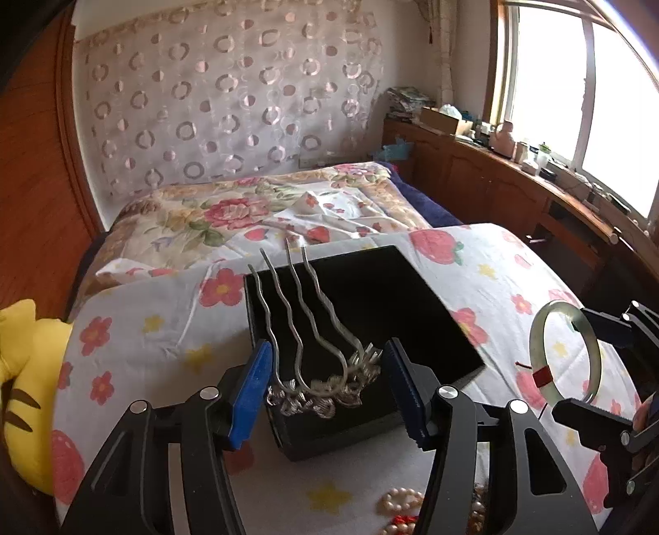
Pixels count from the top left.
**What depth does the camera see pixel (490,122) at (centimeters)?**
130.5

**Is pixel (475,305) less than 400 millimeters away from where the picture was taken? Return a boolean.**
True

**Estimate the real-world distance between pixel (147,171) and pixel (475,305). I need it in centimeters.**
209.1

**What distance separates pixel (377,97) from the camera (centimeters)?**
166.7

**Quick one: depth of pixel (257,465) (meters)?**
0.130

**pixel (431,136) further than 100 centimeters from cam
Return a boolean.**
True

